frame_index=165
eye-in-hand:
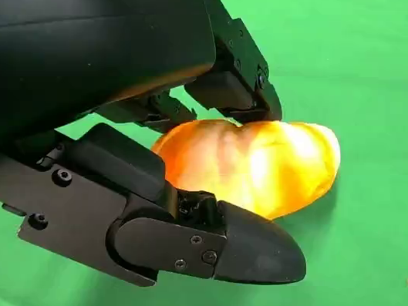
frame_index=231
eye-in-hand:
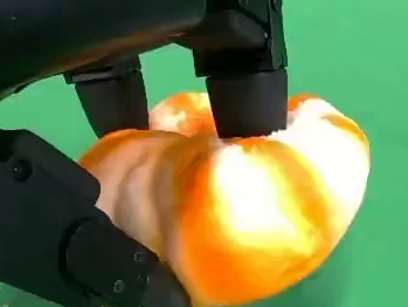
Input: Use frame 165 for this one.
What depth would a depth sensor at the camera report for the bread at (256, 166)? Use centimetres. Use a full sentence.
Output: From where the picture was taken, the bread at (256, 166) is about 13.2 centimeters away.
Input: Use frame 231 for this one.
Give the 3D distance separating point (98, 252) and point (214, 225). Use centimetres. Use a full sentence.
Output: The real-world distance between point (98, 252) and point (214, 225) is approximately 3.1 centimeters.
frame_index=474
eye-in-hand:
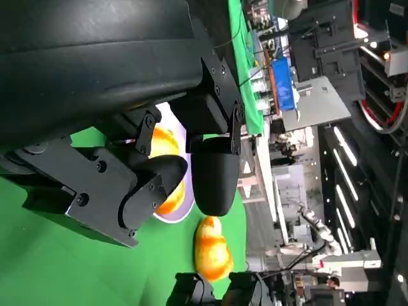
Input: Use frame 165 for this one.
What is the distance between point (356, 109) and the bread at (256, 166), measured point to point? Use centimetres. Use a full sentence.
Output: Going straight from point (356, 109) to the bread at (256, 166) covers 13.2 centimeters.
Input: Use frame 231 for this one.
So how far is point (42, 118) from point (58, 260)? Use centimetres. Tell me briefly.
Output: From point (42, 118) to point (58, 260) it is 17.9 centimeters.
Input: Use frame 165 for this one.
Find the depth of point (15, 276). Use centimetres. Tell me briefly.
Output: The scene depth at point (15, 276) is 17.5 centimeters.
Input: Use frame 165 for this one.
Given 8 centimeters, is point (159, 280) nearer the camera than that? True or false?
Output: false
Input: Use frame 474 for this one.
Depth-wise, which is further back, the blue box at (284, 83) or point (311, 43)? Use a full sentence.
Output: Of the blue box at (284, 83) and point (311, 43), the one with the larger depth is point (311, 43).
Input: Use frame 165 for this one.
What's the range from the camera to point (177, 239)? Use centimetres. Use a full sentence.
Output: As far as I can tell, point (177, 239) is 8.7 centimeters from the camera.
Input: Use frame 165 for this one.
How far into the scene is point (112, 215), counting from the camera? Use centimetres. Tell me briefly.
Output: The depth of point (112, 215) is 8.4 centimeters.
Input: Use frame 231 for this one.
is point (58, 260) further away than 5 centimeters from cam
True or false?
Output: true
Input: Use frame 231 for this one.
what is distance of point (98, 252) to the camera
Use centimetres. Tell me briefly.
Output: The range from the camera to point (98, 252) is 9.4 centimeters.
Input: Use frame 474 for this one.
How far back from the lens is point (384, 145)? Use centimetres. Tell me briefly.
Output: Along the camera's viewing axis, point (384, 145) is 424.8 centimeters out.
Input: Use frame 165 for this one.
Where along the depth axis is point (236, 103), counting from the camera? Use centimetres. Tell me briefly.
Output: The scene depth at point (236, 103) is 13.7 centimeters.
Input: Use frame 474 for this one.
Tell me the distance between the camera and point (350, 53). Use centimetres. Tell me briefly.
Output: The z-distance from the camera to point (350, 53) is 240.9 centimeters.
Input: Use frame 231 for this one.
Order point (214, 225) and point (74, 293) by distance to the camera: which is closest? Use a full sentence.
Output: Of point (214, 225) and point (74, 293), the camera is closer to point (74, 293).
